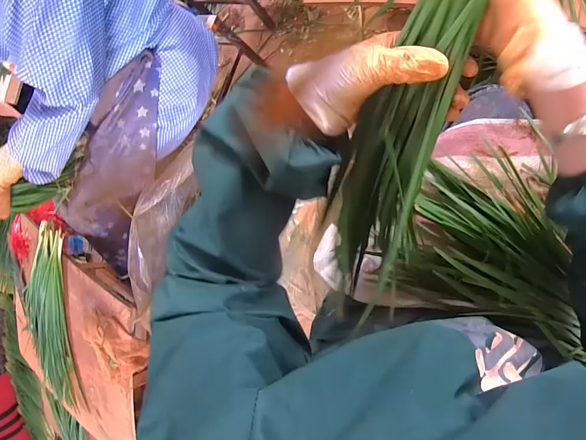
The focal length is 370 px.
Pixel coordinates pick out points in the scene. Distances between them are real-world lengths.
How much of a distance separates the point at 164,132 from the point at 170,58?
14.0 centimetres

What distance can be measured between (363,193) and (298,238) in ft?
1.121

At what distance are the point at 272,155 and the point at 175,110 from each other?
0.488m

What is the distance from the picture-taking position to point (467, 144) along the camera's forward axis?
40.3 centimetres

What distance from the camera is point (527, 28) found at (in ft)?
0.567

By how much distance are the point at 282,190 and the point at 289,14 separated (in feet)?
3.041

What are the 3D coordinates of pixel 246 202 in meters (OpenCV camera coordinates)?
(-0.038, -0.013, 0.291)

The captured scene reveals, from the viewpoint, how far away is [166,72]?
24.29 inches

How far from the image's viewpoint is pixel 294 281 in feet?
2.127

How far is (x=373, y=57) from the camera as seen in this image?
0.232 metres

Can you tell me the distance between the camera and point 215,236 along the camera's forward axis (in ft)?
0.950

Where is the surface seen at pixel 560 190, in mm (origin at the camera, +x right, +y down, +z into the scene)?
(211, -21, 232)

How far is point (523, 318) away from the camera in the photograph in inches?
13.23

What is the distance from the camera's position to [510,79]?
20.6cm

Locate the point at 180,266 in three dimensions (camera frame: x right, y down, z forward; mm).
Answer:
(-101, 41, 309)

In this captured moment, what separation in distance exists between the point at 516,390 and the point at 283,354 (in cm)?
17.7

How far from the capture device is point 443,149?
421 mm
